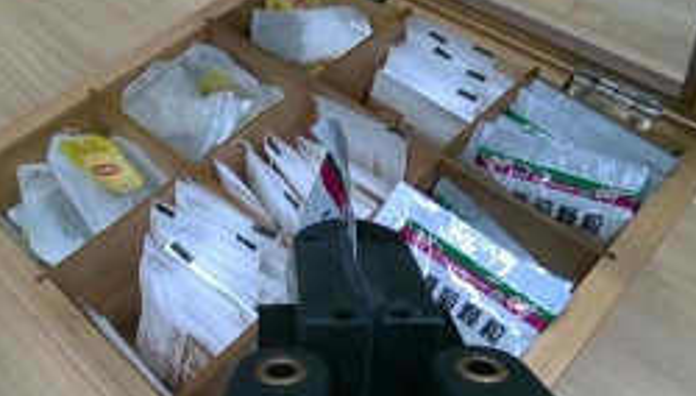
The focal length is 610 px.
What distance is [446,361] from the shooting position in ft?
0.231

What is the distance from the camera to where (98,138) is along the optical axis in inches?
10.20

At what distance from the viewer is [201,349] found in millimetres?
202

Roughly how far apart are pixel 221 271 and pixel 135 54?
5.07 inches

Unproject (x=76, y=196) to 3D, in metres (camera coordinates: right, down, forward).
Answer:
(-0.107, -0.001, 0.231)

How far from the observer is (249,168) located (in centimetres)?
24.9

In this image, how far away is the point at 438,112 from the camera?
0.262 meters

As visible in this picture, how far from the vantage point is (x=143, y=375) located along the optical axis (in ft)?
0.599

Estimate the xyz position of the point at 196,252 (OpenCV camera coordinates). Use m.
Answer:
(-0.055, 0.020, 0.216)

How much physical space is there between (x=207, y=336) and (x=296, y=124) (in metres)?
0.108

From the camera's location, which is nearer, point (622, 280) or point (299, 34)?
point (622, 280)

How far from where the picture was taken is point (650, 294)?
0.291 metres

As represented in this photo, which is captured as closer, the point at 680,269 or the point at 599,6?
the point at 599,6

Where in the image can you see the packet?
(327, 177)

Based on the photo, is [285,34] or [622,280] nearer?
[622,280]

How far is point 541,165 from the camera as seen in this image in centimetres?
24.0

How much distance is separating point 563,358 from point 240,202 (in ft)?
0.400

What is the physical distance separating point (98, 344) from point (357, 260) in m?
0.128
